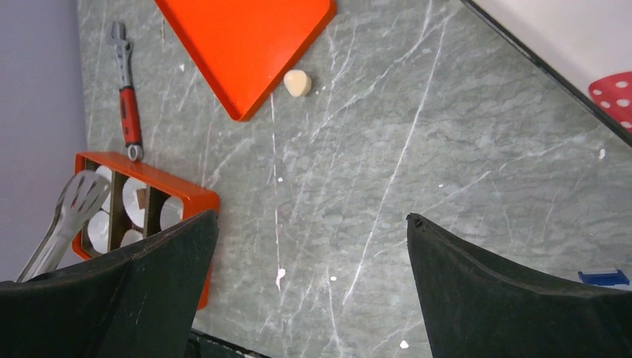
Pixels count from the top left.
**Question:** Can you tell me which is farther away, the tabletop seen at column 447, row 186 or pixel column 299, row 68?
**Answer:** pixel column 299, row 68

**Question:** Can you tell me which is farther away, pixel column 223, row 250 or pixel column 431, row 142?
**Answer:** pixel column 223, row 250

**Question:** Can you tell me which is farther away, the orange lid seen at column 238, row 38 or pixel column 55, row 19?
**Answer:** pixel column 55, row 19

